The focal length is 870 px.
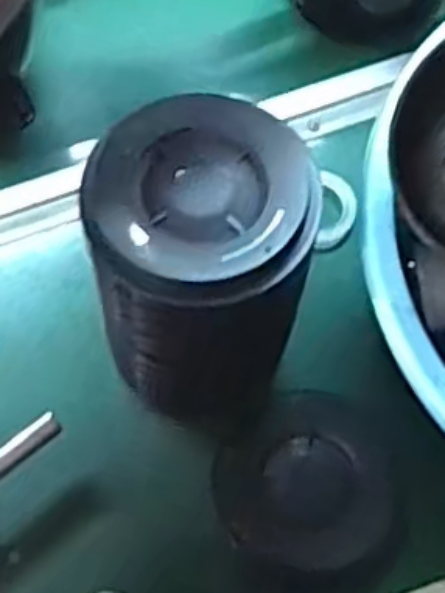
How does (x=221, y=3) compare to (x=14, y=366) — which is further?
(x=221, y=3)

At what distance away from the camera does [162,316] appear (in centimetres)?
58.3

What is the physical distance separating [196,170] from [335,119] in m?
0.262

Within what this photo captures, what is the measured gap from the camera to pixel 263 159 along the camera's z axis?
45.1 cm

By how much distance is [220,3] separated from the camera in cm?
71.5

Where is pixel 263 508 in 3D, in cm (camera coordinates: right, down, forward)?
(2.6, 14.1, 58.1)

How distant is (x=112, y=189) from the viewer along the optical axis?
44.4 cm

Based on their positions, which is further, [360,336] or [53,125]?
[53,125]

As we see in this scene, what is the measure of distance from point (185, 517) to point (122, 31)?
0.390m

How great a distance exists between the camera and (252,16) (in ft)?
2.365

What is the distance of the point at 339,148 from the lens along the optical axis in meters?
0.671

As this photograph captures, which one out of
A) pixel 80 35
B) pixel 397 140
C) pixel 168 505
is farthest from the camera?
pixel 80 35

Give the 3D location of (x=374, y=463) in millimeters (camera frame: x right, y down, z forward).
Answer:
(98, 110, 585)

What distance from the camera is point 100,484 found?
58.5 centimetres

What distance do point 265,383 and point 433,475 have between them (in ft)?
0.408

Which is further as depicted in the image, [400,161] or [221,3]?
[221,3]

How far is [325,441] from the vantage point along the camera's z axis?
1.933 feet

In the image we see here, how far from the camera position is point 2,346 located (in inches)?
23.98

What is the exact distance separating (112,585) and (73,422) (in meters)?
0.112

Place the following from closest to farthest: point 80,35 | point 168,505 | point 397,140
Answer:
point 397,140
point 168,505
point 80,35

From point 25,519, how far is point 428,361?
28.4 cm

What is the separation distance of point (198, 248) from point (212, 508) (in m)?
0.218

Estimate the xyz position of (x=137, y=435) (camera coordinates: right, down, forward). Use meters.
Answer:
(-0.059, 0.095, 0.592)
